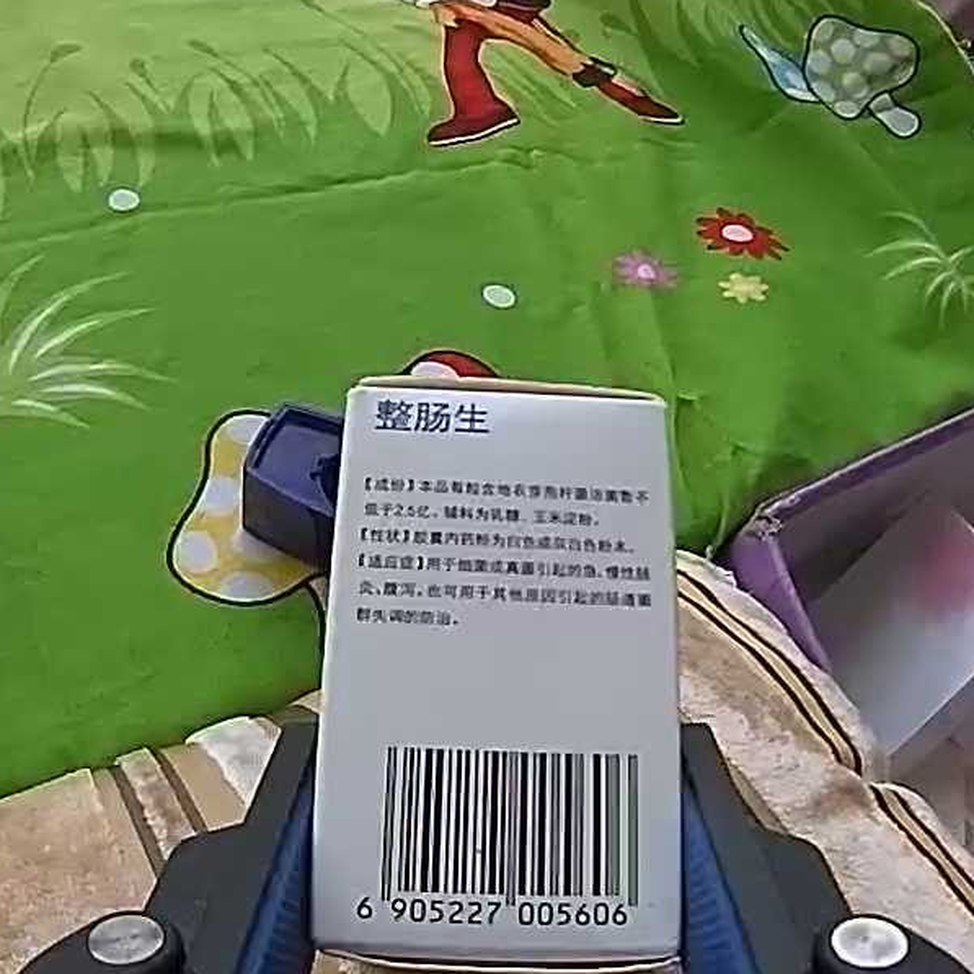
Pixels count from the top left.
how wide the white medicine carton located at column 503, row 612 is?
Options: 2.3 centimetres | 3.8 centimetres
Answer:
3.8 centimetres
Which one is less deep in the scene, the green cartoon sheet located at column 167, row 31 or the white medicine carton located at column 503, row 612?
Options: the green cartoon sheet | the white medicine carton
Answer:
the white medicine carton
